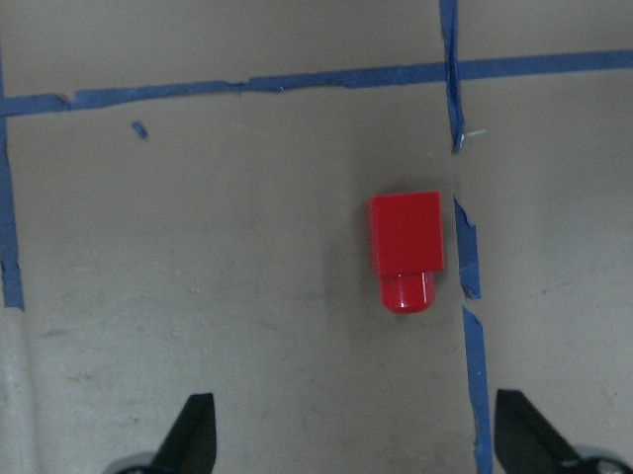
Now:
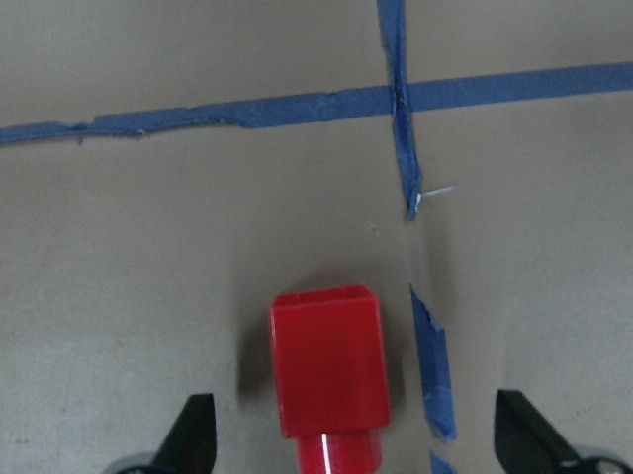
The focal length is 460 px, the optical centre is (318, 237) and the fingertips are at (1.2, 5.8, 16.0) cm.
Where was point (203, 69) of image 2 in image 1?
[322, 48]
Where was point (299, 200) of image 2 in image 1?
[383, 137]
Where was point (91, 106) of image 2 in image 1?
[247, 70]
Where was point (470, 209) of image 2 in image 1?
[496, 146]
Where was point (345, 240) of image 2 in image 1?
[412, 164]
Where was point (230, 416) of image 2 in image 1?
[340, 267]
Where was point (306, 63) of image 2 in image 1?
[390, 46]
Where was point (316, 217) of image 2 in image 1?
[394, 148]
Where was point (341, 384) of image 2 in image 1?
[413, 244]
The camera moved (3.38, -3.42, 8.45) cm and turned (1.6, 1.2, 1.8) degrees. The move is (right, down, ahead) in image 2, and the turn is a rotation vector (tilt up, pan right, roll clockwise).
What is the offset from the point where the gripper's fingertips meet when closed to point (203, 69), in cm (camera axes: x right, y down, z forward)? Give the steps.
Match in image 1: (322, 48)
Lens distortion: small
Without the rotation = (322, 48) rotated by (-1.6, -1.2, -1.8) degrees = (307, 63)
Disparity in x = 307 - 203 = 104 px
Pixels from centre = 307 - 318 = -11 px
Depth = (focal length * move right - pixels from centre * move ahead) / disparity = (460 * 3.38 - (-11) * 8.45) / 104 = (1554.8 - (-92.95)) / 104 = 1647.75 / 104 = 15.8 cm
Right of the camera = (x - centre x) * depth / focal length = (203 - 318) * 15.8 / 460 = -4.0 cm
Down from the camera = (y - centre y) * depth / focal length = (69 - 237) * 15.8 / 460 = -5.8 cm
From the fingertips = (right, down, depth) - fingertips = (-4.0, -5.8, 15.8) - (1.2, 5.8, 16.0) = (-5.2, -11.6, -0.2) cm
Between the fingers? no
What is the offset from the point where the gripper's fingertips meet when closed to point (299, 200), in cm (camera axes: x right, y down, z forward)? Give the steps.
Match in image 1: (383, 137)
Lens distortion: small
Without the rotation = (383, 137) rotated by (-1.6, -1.2, -1.8) degrees = (370, 149)
Disparity in x = 370 - 299 = 71 px
Pixels from centre = 370 - 318 = 52 px
Depth = (focal length * move right - pixels from centre * move ahead) / disparity = (460 * 3.38 - 52 * 8.45) / 71 = (1554.8 - 439.4) / 71 = 1115.4 / 71 = 15.7 cm
Right of the camera = (x - centre x) * depth / focal length = (299 - 318) * 15.7 / 460 = -0.6 cm
Down from the camera = (y - centre y) * depth / focal length = (200 - 237) * 15.7 / 460 = -1.3 cm
From the fingertips = (right, down, depth) - fingertips = (-0.6, -1.3, 15.7) - (1.2, 5.8, 16.0) = (-1.8, -7.1, -0.3) cm
Between the fingers? no
